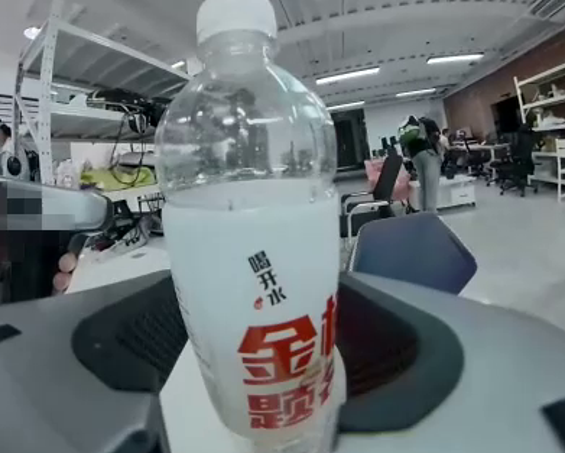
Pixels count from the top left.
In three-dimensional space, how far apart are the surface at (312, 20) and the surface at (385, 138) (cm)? That's roughly 348 cm.
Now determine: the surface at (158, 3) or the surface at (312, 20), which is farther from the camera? The surface at (312, 20) is the more distant one.
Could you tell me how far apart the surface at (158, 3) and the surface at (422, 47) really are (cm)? About 450 cm.
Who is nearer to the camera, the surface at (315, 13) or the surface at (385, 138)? The closer one is the surface at (315, 13).
